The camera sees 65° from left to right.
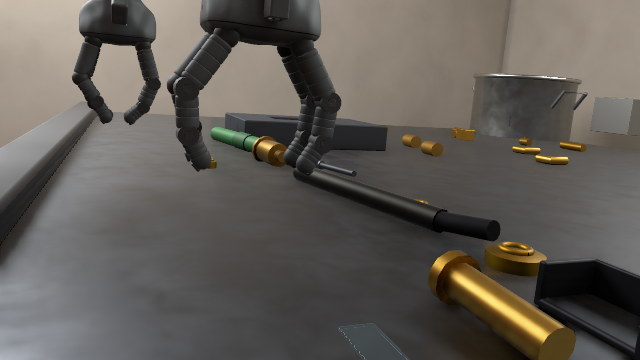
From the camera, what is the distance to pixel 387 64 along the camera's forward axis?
3101 millimetres

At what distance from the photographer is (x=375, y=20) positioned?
301.9 centimetres

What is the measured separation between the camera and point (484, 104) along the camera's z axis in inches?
88.71

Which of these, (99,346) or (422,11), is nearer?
(99,346)

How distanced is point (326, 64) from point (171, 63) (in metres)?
0.88

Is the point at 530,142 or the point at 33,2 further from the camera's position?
the point at 33,2

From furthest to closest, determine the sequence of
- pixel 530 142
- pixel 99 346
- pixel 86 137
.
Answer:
pixel 530 142
pixel 86 137
pixel 99 346

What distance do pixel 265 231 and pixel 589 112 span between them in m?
2.74

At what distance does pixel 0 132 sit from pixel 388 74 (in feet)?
6.97

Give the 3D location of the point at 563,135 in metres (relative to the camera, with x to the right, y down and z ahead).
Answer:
(1.054, -0.193, 2.186)

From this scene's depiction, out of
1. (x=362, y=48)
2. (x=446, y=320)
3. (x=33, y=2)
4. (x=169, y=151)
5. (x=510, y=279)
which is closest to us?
(x=446, y=320)

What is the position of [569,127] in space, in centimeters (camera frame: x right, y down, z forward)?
(109.2, -23.0, 221.1)

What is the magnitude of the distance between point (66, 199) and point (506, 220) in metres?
0.54

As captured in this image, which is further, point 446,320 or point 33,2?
point 33,2

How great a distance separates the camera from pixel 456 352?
0.30m

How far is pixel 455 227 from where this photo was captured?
534 mm

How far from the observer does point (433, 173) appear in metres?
1.01

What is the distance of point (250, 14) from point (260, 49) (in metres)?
2.54

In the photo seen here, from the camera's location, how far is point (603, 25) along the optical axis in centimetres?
267.9

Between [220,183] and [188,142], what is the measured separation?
382 mm

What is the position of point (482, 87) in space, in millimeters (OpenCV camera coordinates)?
(729, -415, 2267)

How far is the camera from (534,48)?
313.2 cm

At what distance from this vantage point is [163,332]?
0.989 feet
